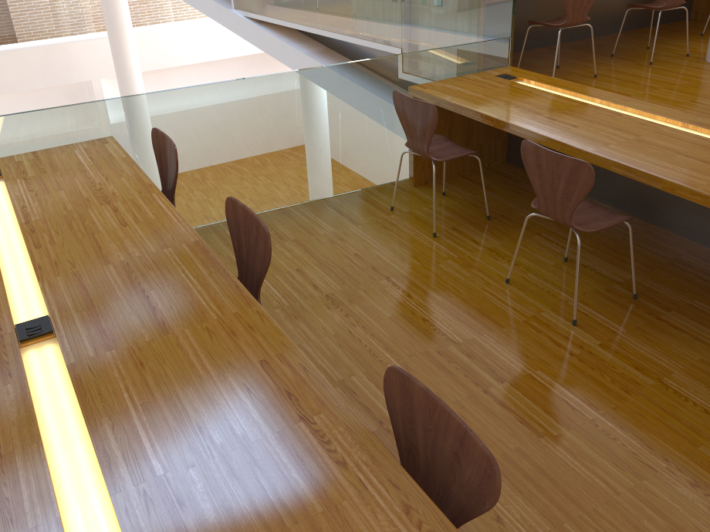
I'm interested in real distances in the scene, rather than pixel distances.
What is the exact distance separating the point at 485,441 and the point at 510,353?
1.64 feet

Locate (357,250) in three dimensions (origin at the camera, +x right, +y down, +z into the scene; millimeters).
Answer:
(14, -81, 3468)

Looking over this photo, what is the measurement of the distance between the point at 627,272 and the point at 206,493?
242cm

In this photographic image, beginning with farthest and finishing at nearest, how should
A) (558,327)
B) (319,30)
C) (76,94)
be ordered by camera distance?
(76,94), (319,30), (558,327)

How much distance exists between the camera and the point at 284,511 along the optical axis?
128 centimetres

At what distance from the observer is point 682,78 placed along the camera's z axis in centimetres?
463

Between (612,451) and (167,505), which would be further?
(612,451)

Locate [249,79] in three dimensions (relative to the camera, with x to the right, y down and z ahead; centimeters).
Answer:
(-55, -97, 355)

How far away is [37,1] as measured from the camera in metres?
12.5

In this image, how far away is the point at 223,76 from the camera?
15.0 m

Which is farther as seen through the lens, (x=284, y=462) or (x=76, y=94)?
(x=76, y=94)

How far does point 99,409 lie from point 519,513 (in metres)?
1.21

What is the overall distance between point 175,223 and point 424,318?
1.11 meters

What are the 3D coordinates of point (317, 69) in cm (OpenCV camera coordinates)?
(-20, -107, 369)

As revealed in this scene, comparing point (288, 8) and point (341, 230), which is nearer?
point (341, 230)

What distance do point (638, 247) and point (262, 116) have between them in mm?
2045

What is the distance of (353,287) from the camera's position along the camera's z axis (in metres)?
3.15

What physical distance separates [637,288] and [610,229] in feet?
1.94

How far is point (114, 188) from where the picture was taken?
8.96 ft

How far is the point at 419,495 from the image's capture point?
1303 mm

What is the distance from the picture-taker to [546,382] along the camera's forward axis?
250 centimetres

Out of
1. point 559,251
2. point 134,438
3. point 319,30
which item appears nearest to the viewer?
point 134,438

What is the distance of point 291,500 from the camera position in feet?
4.29
